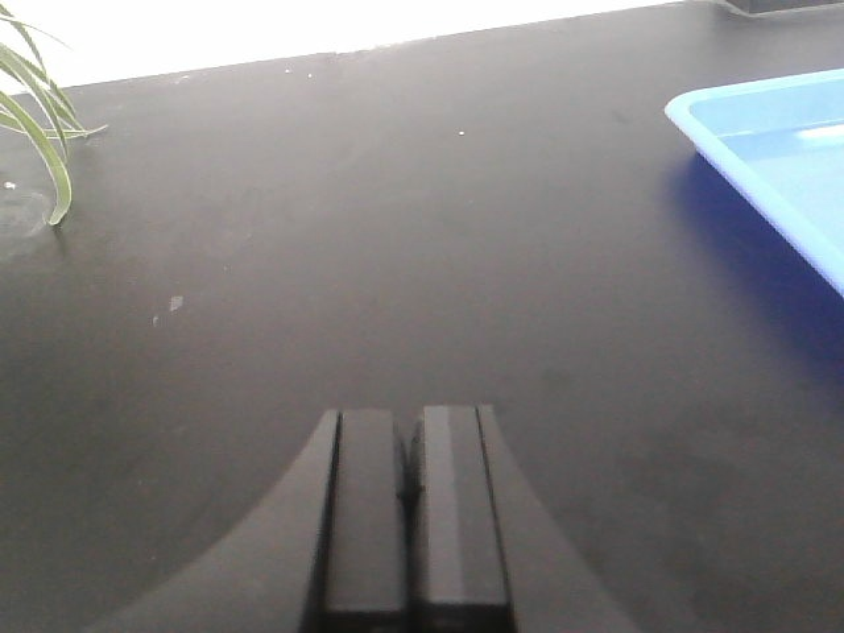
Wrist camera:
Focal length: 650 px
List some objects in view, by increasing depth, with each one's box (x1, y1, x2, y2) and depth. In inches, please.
- blue plastic tray: [666, 69, 844, 295]; 17.5 in
- green plant: [0, 4, 103, 226]; 20.6 in

